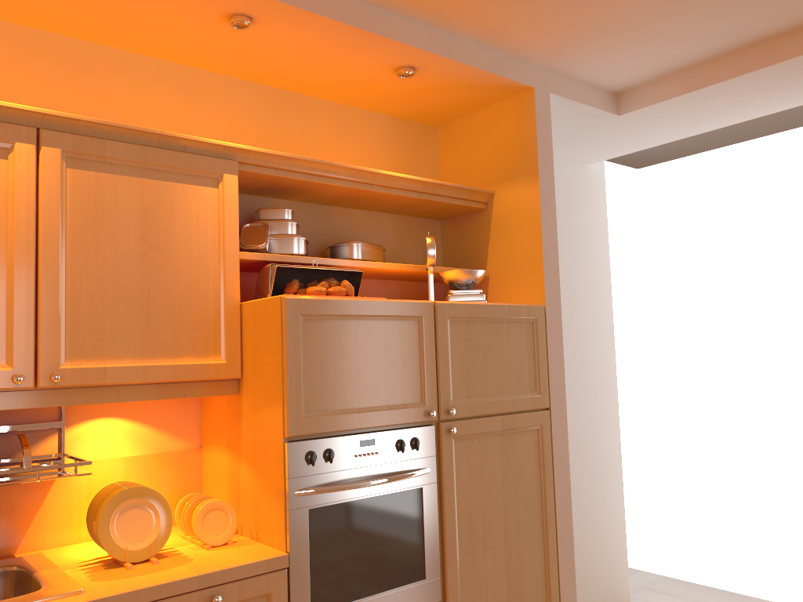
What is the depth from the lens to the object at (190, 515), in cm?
216.8
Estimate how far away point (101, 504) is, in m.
1.956
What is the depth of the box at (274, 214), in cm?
258.4
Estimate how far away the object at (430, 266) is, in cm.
271.7
